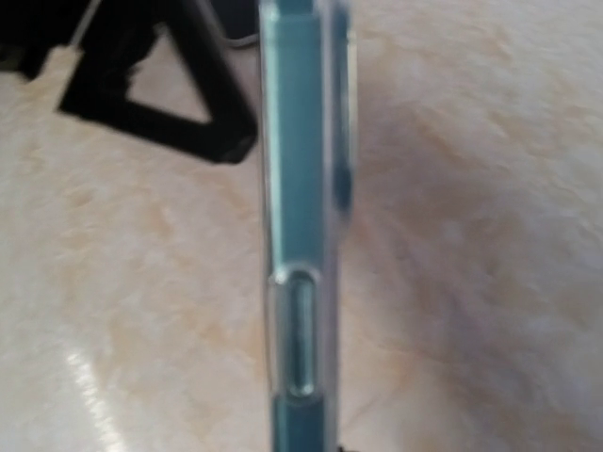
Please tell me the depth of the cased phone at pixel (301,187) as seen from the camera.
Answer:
~0.06 meters
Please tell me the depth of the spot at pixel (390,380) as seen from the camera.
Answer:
~0.25 meters
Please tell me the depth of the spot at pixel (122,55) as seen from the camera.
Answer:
~0.16 meters
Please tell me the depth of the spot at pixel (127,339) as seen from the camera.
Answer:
~0.28 meters
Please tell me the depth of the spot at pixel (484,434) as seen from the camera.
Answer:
~0.23 meters
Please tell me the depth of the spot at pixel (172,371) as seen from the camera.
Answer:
~0.27 meters
